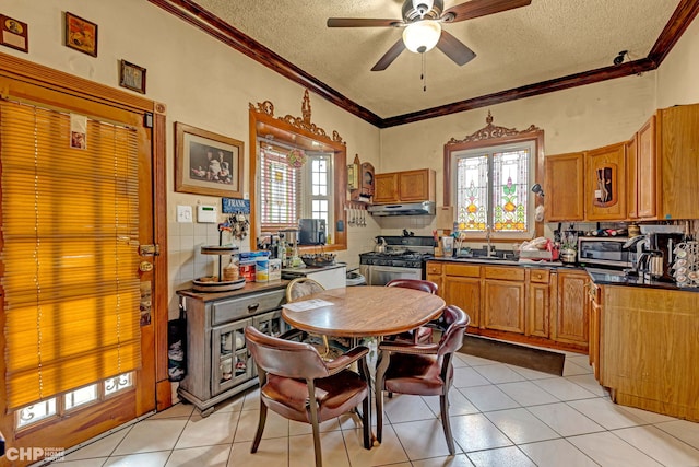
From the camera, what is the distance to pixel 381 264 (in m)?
4.39

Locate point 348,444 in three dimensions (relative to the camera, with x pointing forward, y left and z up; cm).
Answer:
(189, 0, -126)

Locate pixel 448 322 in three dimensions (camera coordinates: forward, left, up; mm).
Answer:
(2074, -648, -580)

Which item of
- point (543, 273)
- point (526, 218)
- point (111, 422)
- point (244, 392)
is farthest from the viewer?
point (526, 218)

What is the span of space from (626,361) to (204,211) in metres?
3.41

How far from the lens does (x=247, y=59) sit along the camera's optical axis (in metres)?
2.96

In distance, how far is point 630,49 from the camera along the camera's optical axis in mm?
3066

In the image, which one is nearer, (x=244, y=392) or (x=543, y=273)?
(x=244, y=392)

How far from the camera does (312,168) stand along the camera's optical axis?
166 inches

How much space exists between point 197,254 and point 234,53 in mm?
1820

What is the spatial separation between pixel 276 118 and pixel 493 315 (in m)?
3.26

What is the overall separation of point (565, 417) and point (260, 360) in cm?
212

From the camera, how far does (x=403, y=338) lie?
255 cm

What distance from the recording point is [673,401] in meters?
2.17

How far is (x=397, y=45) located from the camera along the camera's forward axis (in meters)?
2.46

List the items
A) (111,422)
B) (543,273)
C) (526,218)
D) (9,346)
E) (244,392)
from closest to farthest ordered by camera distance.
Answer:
(9,346)
(111,422)
(244,392)
(543,273)
(526,218)

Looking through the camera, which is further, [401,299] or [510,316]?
[510,316]

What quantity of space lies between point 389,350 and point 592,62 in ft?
12.2

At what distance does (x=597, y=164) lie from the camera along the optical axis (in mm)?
3246

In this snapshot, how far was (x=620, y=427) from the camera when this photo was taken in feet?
6.77

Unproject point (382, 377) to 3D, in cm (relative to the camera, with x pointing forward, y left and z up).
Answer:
(182, -19, -83)

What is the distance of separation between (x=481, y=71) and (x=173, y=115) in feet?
10.2

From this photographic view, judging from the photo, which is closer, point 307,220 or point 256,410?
point 256,410
